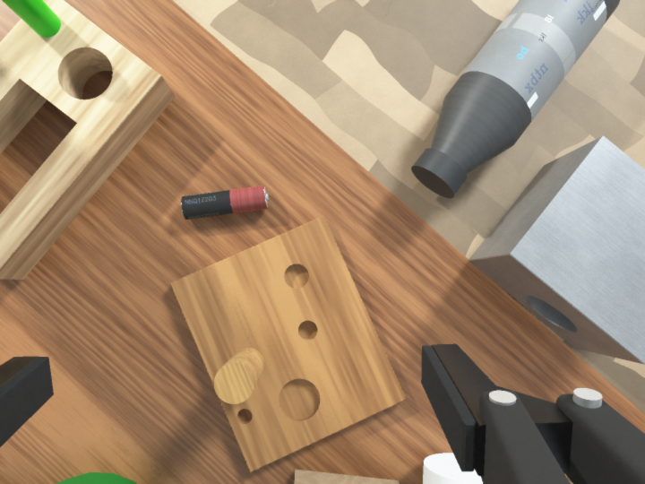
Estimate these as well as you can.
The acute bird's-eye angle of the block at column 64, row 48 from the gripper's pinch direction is 51°.
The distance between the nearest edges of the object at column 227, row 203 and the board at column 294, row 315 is 2 cm.
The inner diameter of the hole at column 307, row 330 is 1 cm.
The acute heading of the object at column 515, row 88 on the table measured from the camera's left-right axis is 52°.
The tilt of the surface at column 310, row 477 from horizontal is 90°.
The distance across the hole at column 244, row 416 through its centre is 1 cm.
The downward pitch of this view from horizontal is 85°.
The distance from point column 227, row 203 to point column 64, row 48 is 13 cm.
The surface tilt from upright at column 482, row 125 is 68°.
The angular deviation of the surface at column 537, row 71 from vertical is 72°.
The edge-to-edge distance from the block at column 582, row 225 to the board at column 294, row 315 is 7 cm.
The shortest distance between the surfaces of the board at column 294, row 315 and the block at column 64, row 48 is 7 cm.
